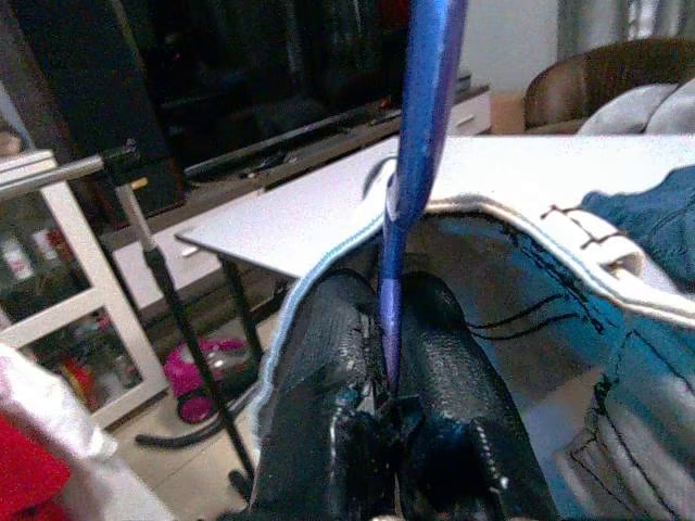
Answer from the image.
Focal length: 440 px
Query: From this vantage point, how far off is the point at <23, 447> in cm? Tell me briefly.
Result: The point at <23, 447> is at a depth of 54.7 cm.
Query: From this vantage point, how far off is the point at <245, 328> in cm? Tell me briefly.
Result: The point at <245, 328> is at a depth of 89.4 cm.
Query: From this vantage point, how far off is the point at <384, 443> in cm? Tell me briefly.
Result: The point at <384, 443> is at a depth of 6.0 cm.
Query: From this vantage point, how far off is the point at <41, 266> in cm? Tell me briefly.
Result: The point at <41, 266> is at a depth of 112.7 cm.
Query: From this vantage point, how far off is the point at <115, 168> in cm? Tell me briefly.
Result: The point at <115, 168> is at a depth of 66.5 cm.
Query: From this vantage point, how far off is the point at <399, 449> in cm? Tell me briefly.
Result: The point at <399, 449> is at a depth of 6.2 cm.
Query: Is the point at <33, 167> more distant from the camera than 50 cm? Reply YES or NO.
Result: YES.
